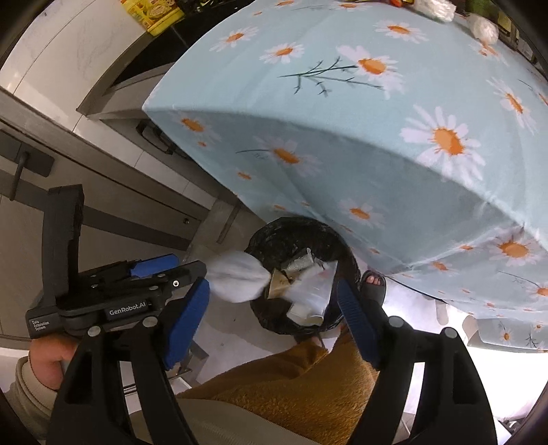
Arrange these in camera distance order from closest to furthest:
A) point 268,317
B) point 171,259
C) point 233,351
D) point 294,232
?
point 171,259
point 268,317
point 294,232
point 233,351

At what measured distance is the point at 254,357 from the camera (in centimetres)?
88.8

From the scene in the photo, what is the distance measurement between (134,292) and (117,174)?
715 millimetres

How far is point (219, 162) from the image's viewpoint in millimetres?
291

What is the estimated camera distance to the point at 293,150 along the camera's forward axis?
150 mm

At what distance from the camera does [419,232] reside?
15.6 cm

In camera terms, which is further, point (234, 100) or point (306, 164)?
point (306, 164)

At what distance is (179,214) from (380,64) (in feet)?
3.35

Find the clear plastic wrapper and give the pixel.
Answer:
(311,291)

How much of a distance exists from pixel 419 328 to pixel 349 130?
101.7 cm

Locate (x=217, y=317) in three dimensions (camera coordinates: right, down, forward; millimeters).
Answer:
(-284, 475, 1006)

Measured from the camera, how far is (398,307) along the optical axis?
2.516ft

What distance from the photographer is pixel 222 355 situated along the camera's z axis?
946 mm

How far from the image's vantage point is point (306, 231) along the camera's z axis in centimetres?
46.1

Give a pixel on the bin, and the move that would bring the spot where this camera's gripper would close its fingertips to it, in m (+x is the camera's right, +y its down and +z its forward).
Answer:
(274, 236), offset (0.005, -0.016, 0.344)

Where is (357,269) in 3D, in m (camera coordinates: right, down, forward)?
(0.168, 0.083, 0.382)

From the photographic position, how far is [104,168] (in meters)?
0.54

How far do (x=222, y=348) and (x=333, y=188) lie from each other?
107.1 centimetres

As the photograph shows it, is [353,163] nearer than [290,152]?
Yes
